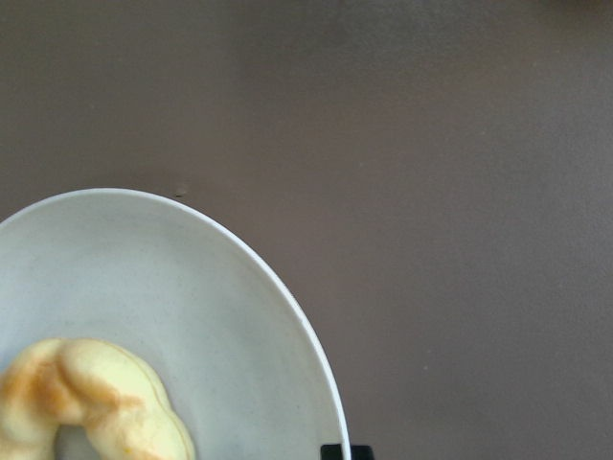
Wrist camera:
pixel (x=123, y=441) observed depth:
175 mm
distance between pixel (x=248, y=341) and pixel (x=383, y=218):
82 mm
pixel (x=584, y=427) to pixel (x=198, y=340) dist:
164 mm
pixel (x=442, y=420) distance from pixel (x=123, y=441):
134 mm
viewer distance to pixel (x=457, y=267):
195 mm
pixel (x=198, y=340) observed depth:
195 mm
